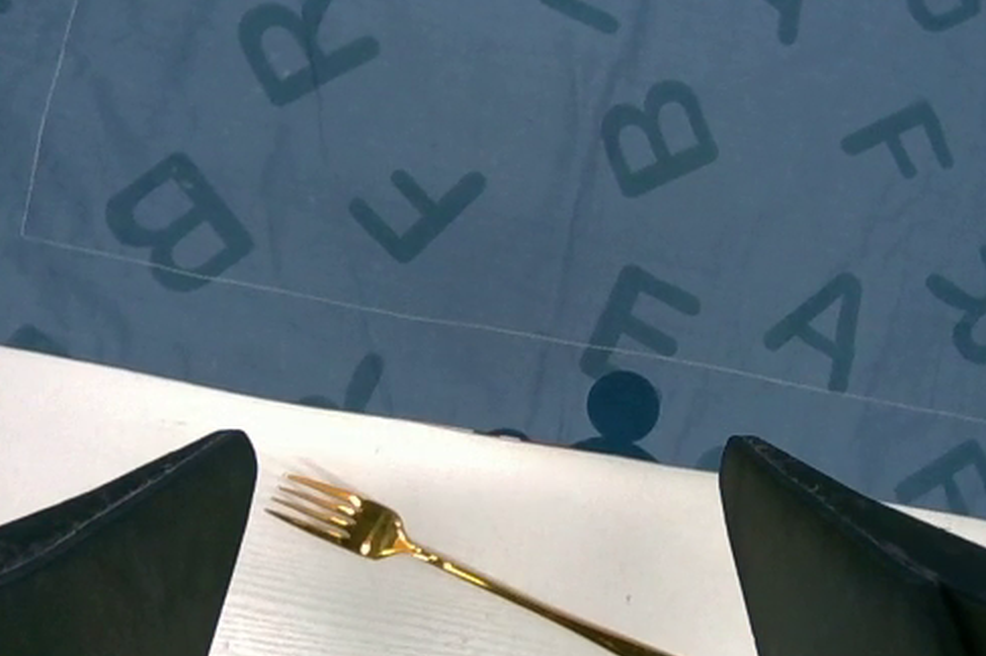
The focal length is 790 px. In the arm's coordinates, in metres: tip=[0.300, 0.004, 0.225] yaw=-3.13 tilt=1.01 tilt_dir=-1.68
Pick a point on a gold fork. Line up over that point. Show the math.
Gold fork: pixel (365, 527)
Where the gripper would land: (414, 451)
Error right in the picture: about -0.021 m
Error up in the picture: about -0.034 m
Picture right, in the arm's axes = (cos(yaw), sin(yaw)) = (cos(-3.13), sin(-3.13)) = (-1.000, -0.012)
Picture up, in the arm's axes = (-sin(yaw), cos(yaw)) = (0.012, -1.000)
Move = error right * picture right + error up * picture up = -0.021 * (-1.000, -0.012) + (-0.034) * (0.012, -1.000) = (0.021, 0.034) m
Goal = tip + move = (0.300, 0.004) + (0.021, 0.034) = (0.321, 0.038) m
Distance to move = sqrt(0.021^2 + 0.034^2) = 0.040 m
Lined up already (within 0.02 m)? 0.040 >= 0.02, so no
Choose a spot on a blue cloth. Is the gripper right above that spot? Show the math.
Blue cloth: pixel (446, 142)
Where the gripper would land: (414, 451)
Error right in the picture: about 0.011 m
Error up in the picture: about 0.142 m
Picture right, in the arm's axes = (cos(yaw), sin(yaw)) = (cos(-3.13), sin(-3.13)) = (-1.000, -0.012)
Picture up, in the arm's axes = (-sin(yaw), cos(yaw)) = (0.012, -1.000)
Move = error right * picture right + error up * picture up = 0.011 * (-1.000, -0.012) + 0.142 * (0.012, -1.000) = (-0.009, -0.142) m
Goal = tip + move = (0.300, 0.004) + (-0.009, -0.142) = (0.291, -0.138) m
Distance to move = sqrt((-0.009)^2 + (-0.142)^2) = 0.142 m
Lined up (within 0.02 m)? 0.142 >= 0.02, so no
